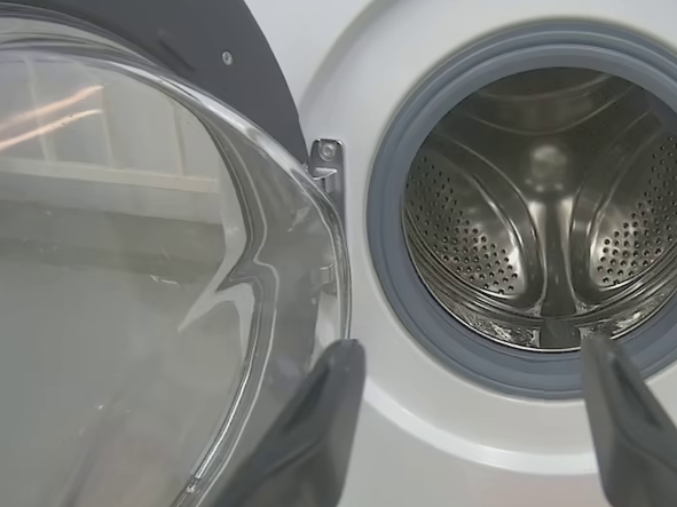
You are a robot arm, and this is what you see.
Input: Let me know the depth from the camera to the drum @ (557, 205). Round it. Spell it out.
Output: Fifty centimetres
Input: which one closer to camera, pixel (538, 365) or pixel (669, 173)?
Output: Pixel (669, 173)
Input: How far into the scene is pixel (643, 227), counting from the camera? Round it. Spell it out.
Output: Forty-seven centimetres
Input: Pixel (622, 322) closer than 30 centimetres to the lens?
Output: No
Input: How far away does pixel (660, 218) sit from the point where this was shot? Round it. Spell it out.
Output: Forty-six centimetres
